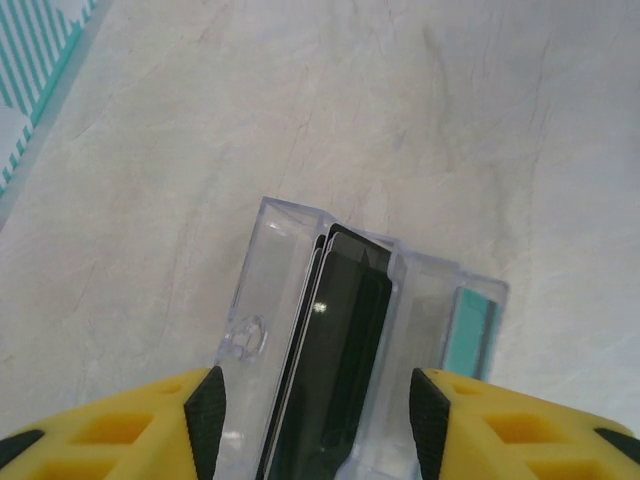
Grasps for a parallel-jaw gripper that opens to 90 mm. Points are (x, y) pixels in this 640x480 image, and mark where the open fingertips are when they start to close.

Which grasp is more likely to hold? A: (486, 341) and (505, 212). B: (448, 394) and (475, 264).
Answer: B

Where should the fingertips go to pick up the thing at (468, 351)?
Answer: [[420, 319], [503, 336]]

